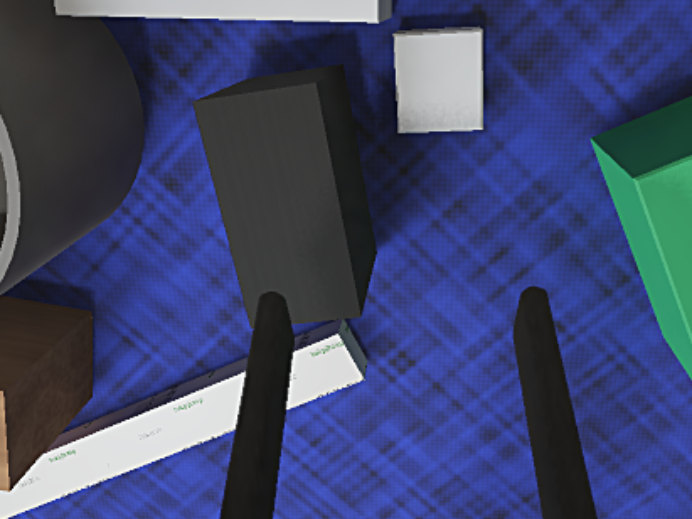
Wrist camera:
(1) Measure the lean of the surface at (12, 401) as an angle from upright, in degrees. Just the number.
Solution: 1
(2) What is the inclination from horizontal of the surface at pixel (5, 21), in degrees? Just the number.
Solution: 89
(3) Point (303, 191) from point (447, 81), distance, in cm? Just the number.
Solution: 6
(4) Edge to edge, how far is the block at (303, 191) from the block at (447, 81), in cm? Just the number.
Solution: 2
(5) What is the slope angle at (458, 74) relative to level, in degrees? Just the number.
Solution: 0
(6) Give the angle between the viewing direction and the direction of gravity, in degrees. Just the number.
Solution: 25
